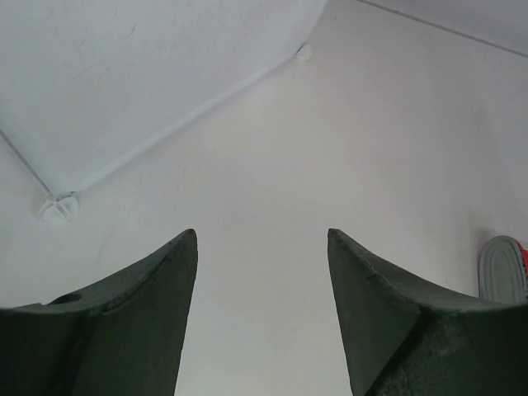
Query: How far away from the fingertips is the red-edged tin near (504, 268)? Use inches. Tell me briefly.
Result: About 17 inches from the red-edged tin near (504, 268).
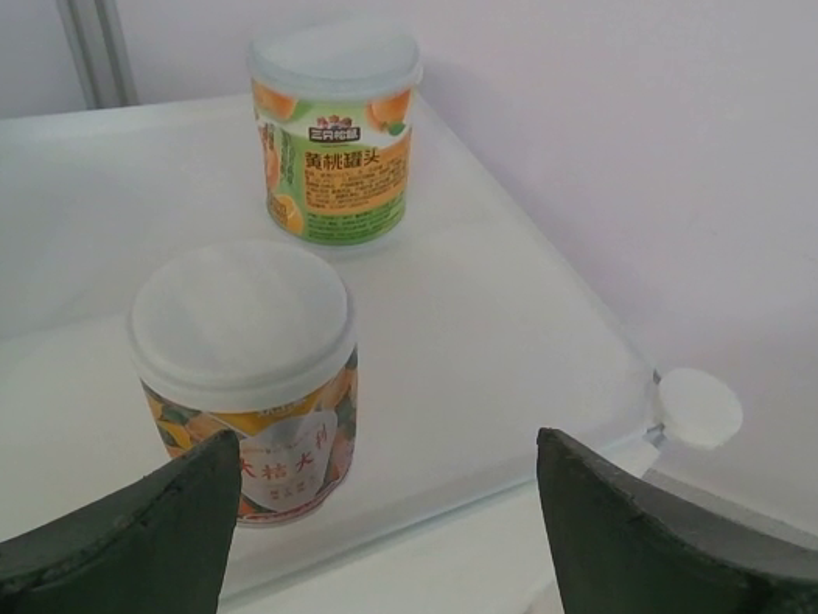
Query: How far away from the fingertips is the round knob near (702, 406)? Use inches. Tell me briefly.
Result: About 6 inches from the round knob near (702, 406).
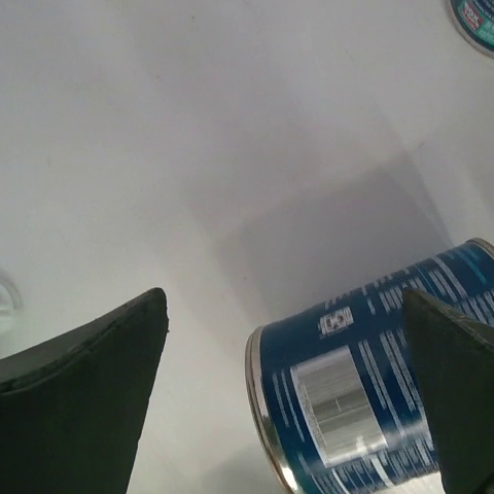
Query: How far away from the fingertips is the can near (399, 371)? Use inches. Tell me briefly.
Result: About 2 inches from the can near (399, 371).
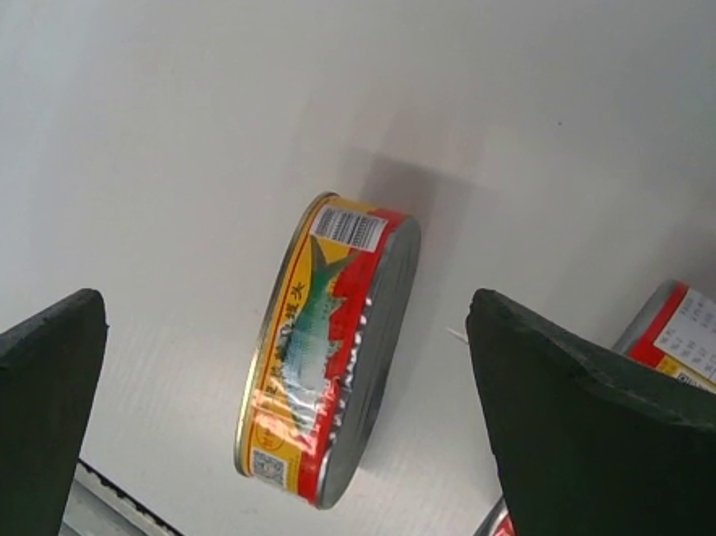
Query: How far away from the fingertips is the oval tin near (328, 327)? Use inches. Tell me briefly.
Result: About 5 inches from the oval tin.
